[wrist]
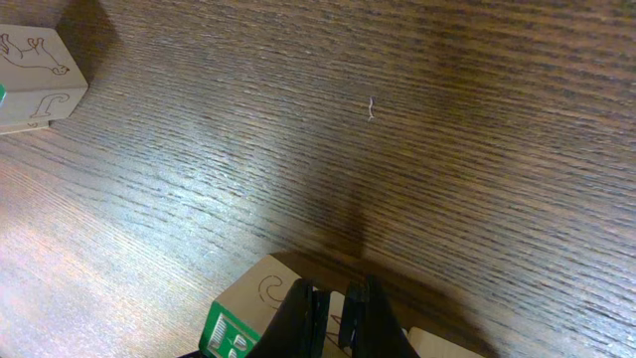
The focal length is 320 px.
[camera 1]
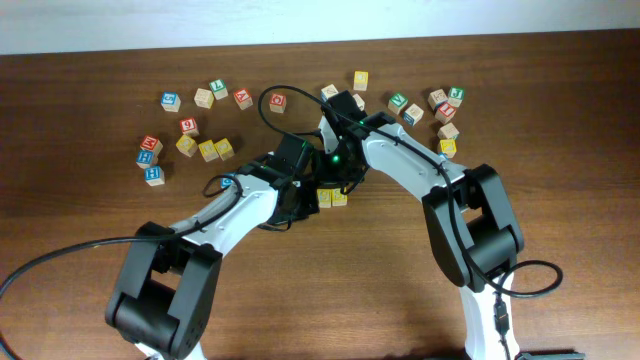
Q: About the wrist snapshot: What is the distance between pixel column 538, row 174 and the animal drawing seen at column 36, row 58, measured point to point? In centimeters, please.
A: 18.7 centimeters.
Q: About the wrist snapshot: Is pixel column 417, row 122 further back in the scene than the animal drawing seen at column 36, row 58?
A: No.
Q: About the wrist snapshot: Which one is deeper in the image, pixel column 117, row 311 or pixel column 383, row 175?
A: Pixel column 117, row 311.
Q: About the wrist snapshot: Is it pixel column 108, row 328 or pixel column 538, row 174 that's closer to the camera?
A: Pixel column 538, row 174.
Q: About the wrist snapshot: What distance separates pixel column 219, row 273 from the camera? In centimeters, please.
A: 14.6 centimeters.
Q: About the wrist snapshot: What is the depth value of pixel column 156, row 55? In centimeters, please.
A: 12.3 centimeters.
